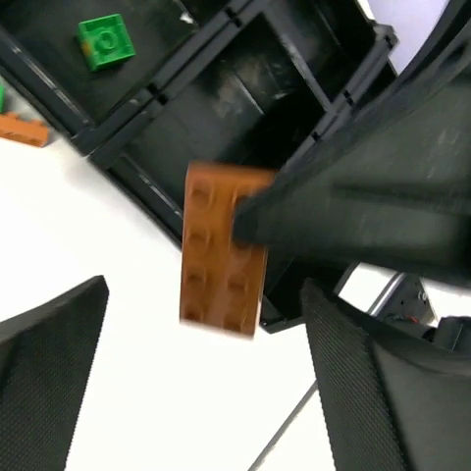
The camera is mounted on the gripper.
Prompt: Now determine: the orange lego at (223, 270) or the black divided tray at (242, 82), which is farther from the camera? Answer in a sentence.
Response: As for the orange lego at (223, 270) and the black divided tray at (242, 82), the farther away is the black divided tray.

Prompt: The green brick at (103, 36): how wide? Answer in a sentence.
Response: Width-wise, the green brick at (103, 36) comes in at 4 centimeters.

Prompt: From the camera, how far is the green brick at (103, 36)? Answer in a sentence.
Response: Along the camera's viewing axis, the green brick at (103, 36) is 29 centimeters out.

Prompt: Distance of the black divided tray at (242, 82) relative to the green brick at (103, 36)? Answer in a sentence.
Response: Measured point to point, the green brick at (103, 36) and the black divided tray at (242, 82) are 14 centimeters apart.

